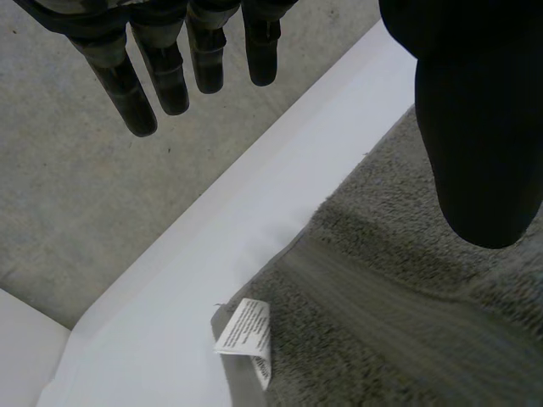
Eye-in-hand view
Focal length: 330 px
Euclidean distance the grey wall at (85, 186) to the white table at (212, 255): 0.325 metres
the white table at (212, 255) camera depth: 0.385 metres
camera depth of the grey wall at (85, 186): 0.569 metres
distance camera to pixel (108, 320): 0.479 metres
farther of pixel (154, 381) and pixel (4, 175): Pixel (4, 175)
